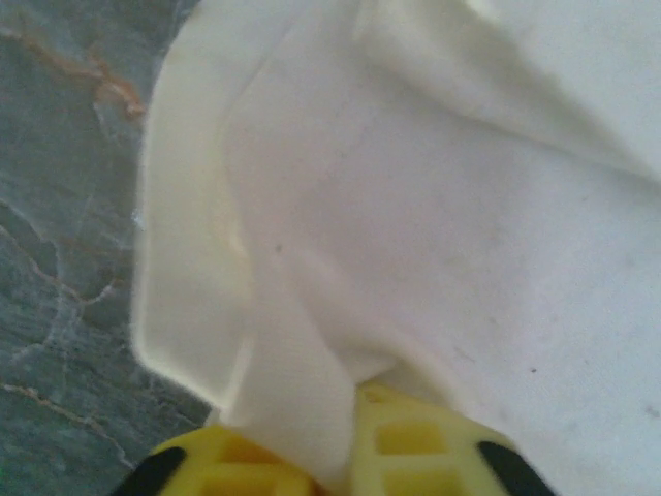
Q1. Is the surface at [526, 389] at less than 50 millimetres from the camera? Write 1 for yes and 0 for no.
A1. 0

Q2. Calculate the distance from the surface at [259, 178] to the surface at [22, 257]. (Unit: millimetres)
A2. 53 millimetres.

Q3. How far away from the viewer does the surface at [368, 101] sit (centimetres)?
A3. 7.6 centimetres.

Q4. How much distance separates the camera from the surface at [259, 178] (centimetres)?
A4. 8.0 centimetres.

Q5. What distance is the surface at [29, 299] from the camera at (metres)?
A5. 0.086 metres.

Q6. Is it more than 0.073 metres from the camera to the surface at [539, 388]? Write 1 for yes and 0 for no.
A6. 1

